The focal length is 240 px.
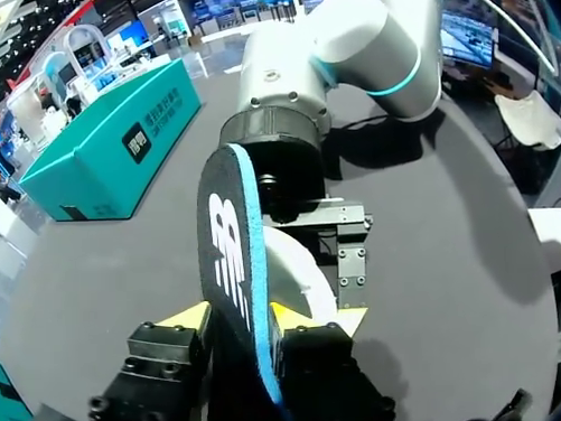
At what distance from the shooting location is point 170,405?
46mm

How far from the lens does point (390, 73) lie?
0.19 m

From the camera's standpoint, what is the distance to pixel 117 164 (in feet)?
0.94

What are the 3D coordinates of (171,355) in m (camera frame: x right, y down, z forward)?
(-0.037, 0.052, 0.066)

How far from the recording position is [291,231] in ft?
0.57

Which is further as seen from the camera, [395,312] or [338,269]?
[395,312]

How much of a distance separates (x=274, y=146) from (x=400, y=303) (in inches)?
6.84

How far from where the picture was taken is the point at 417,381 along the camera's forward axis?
13.5 centimetres

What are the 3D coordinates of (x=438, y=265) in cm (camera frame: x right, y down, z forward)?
(16.2, 5.3, 19.7)

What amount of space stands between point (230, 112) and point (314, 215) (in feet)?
1.31

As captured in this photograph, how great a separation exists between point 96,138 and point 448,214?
461mm

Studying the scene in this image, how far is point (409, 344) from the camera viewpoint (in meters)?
0.16

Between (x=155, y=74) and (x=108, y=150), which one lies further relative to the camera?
(x=155, y=74)

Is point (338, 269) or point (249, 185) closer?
point (249, 185)

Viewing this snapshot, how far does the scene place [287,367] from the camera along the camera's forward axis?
0.07 meters

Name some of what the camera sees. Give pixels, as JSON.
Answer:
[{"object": "insole", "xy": [231, 243]}]

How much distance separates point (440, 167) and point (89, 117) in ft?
2.58

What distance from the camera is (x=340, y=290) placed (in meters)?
0.15
